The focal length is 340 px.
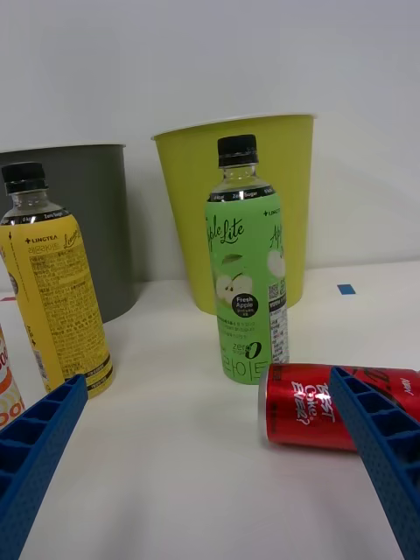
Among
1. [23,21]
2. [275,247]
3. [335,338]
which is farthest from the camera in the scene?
[23,21]

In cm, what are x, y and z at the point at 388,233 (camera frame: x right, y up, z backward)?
(29.8, 7.9, -56.5)

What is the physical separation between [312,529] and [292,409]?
0.062m

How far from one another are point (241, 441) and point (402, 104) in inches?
20.51

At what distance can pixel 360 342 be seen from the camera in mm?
353

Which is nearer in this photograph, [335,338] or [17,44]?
[335,338]

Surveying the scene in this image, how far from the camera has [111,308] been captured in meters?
0.481

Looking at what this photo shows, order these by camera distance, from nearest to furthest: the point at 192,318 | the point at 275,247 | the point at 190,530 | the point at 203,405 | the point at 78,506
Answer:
the point at 190,530 → the point at 78,506 → the point at 275,247 → the point at 203,405 → the point at 192,318

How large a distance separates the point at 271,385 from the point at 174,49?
501mm

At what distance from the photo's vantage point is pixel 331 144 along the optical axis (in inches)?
20.73

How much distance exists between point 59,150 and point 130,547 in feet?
1.229

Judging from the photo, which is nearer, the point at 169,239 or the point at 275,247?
the point at 275,247

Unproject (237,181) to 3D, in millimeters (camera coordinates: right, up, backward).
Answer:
(22, 76, -263)

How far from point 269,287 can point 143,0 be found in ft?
1.554

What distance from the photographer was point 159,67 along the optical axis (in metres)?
0.509

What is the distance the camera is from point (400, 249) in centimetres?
57.2

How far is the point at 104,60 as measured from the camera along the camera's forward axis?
51.2 centimetres

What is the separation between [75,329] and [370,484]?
0.244m

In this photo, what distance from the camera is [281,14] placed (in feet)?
1.549

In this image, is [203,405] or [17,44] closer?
[203,405]

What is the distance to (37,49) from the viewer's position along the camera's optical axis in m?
0.514

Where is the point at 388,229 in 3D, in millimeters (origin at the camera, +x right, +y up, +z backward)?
(296, 84, -564)

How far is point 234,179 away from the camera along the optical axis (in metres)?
0.265
